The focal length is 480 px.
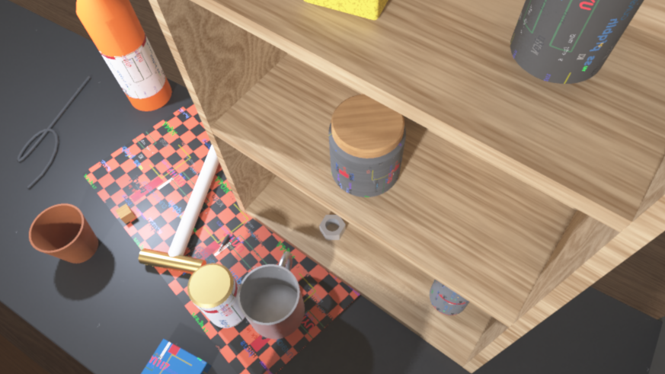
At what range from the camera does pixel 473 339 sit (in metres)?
0.73

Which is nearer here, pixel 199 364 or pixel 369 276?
pixel 199 364

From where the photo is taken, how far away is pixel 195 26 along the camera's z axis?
52.7cm

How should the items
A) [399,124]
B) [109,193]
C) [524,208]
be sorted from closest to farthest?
[399,124]
[524,208]
[109,193]

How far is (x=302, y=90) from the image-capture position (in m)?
0.67

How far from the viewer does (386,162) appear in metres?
0.52

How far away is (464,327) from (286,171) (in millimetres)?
379

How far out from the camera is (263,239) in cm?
84.6

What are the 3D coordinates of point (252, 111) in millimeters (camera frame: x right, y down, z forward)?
(-109, -103, 656)

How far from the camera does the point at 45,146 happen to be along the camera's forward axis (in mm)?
965

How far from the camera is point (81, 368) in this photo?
1.54m

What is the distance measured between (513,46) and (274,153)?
34.6 centimetres

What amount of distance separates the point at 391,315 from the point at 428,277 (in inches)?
3.40

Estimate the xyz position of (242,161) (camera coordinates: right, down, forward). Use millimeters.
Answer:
(-143, -40, 763)

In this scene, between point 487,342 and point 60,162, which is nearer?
point 487,342

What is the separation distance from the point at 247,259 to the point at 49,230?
34.0 centimetres

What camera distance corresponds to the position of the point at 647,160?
312 mm
